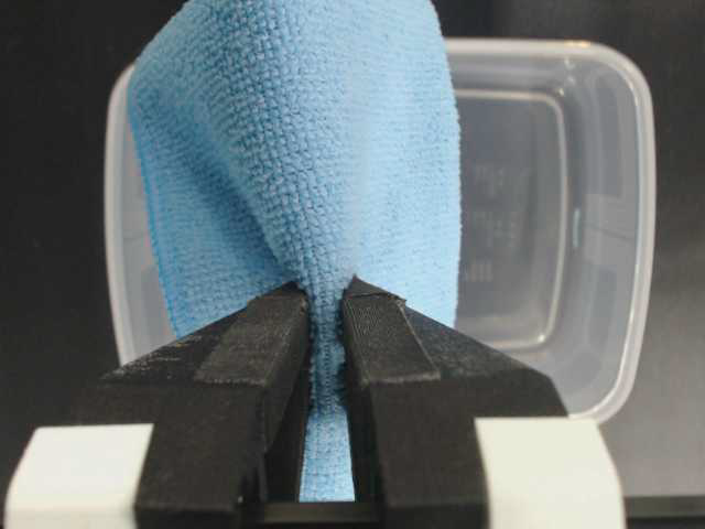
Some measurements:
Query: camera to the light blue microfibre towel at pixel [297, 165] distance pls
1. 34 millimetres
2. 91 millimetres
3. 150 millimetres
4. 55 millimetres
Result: 3
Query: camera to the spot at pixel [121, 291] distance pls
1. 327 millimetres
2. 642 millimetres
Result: 1
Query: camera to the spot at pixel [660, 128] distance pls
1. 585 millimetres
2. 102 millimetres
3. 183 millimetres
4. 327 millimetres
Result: 4
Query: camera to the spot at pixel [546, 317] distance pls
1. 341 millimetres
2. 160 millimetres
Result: 1
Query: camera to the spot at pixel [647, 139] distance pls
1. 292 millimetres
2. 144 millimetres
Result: 1
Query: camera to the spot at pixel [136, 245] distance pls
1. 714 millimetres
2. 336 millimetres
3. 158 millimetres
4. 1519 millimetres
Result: 2
